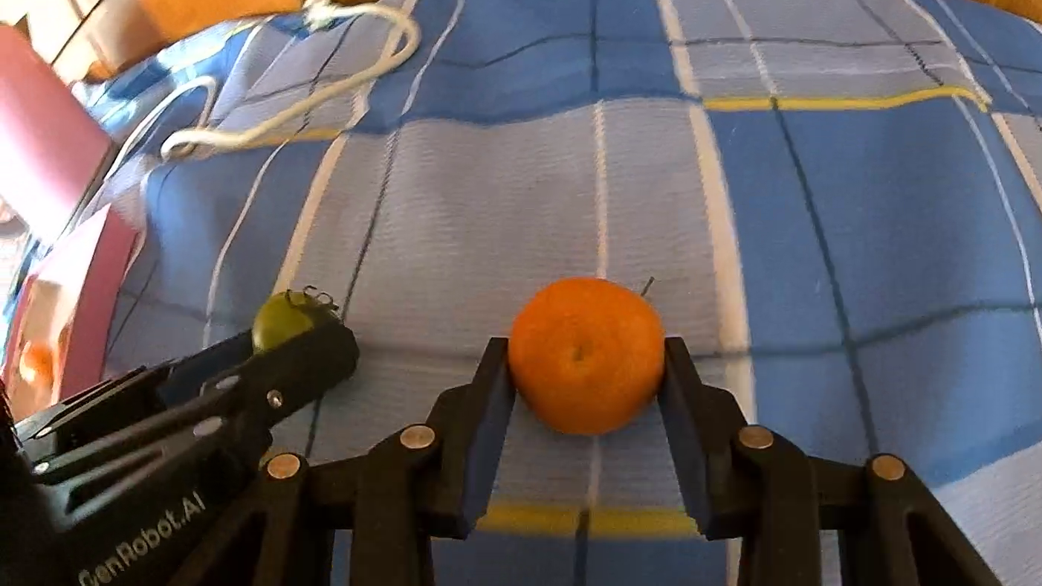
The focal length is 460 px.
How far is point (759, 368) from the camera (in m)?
0.12
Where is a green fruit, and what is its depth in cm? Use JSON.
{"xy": [287, 314], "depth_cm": 12.0}
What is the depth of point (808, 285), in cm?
13.1
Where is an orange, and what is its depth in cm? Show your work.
Pixel: (584, 344)
Endpoints: (508, 354), (663, 358)
Size in pixels = √((663 − 508)² + (358 − 354)²) = 155 px
Real size ≈ 3.7 cm
Distance from the camera = focal length × real size ÷ size in pixels = 460 × 3.7 ÷ 155 = 11.0 cm
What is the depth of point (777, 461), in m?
0.07
